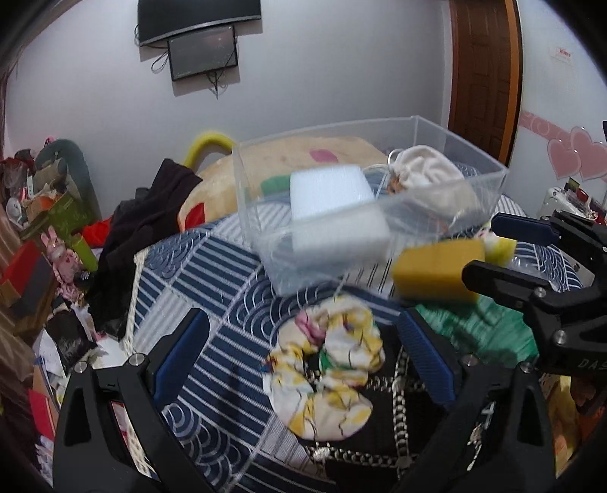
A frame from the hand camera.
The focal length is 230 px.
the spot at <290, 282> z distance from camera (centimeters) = 17.1
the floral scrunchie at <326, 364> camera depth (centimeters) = 11.2
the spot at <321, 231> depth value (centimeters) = 13.9
